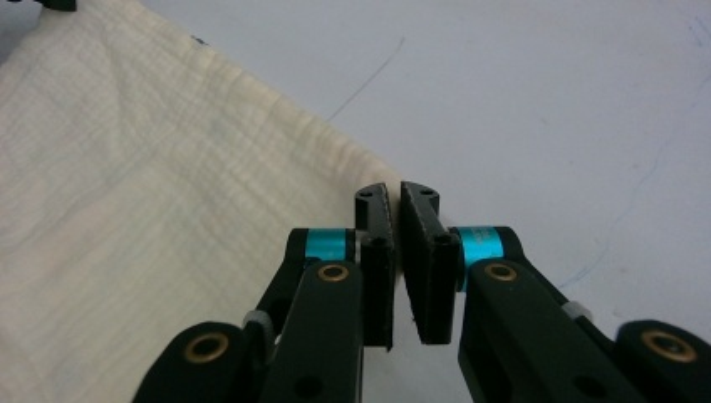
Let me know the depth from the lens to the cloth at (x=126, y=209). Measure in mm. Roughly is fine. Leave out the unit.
173

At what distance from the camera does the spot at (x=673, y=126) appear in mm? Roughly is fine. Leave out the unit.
151

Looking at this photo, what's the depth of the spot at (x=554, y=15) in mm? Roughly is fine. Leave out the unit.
194

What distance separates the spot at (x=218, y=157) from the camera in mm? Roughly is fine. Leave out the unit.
180

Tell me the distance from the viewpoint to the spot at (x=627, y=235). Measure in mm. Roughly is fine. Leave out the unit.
133

